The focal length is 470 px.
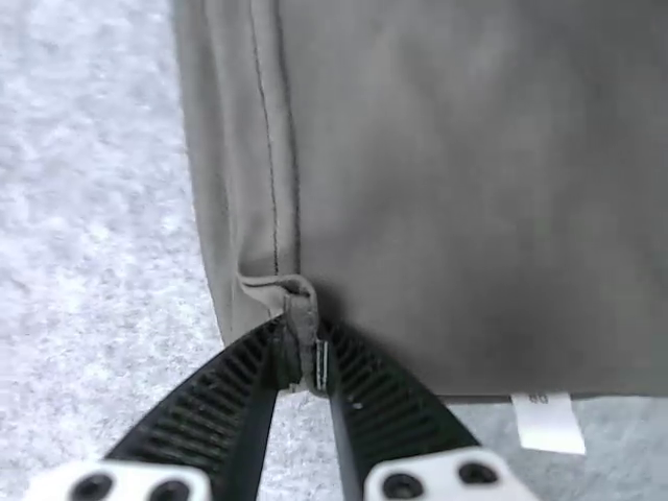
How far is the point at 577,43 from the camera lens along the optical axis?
0.396ft

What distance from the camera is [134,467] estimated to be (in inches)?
2.93

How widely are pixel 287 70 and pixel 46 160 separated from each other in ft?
0.246

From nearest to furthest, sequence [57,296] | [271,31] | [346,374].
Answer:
[346,374] → [271,31] → [57,296]

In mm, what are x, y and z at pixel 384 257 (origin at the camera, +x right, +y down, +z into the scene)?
(18, 3, 138)

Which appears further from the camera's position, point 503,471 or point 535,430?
point 535,430

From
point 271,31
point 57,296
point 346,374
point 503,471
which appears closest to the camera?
point 503,471

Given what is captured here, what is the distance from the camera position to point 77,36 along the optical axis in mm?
128

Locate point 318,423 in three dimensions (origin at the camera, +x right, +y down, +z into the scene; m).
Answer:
(-0.002, 0.062, 0.167)

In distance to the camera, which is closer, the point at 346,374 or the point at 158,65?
the point at 346,374

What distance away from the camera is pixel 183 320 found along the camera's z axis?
15.5 cm

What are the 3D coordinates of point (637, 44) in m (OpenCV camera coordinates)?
(0.079, -0.051, 0.120)

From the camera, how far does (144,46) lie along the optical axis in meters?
0.129

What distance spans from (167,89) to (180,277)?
5.6 centimetres

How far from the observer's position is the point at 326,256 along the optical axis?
13.9 cm

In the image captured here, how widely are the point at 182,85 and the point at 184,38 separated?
12 millimetres

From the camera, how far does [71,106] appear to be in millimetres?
134

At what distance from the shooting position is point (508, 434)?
168mm

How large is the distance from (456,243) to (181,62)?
0.091 m

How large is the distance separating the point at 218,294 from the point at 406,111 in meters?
0.078

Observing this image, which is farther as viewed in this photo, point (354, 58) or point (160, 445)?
point (354, 58)

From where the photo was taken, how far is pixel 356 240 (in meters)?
0.137
